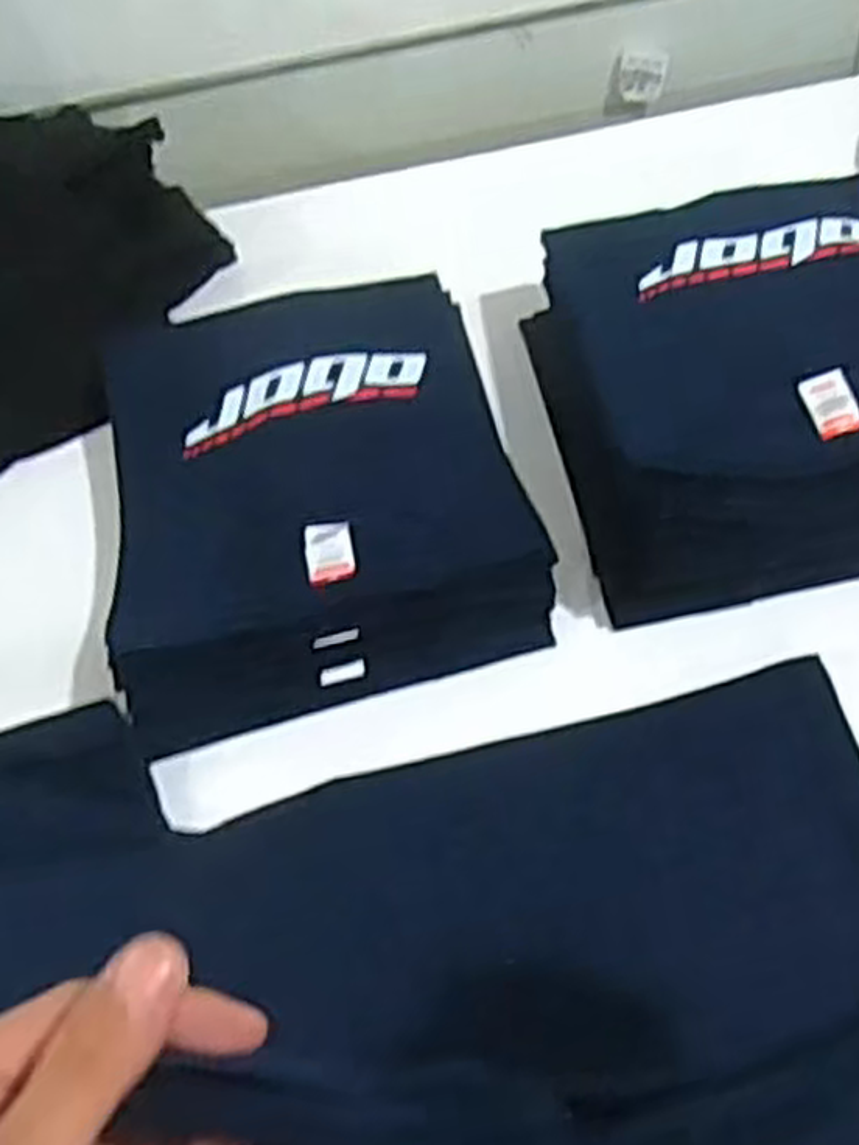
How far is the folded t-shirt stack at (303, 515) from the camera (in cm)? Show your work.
Edges: (105, 643), (541, 518)
Physical size ~ 35.1 cm
Size in the image = sqrt((541 - 105)**2 + (643 - 518)**2) = 454 px
Focal length ~ 1100 px
Distance from the camera = focal length * physical size / size in the image = 1100 * 35.1 / 454 = 85.0 cm
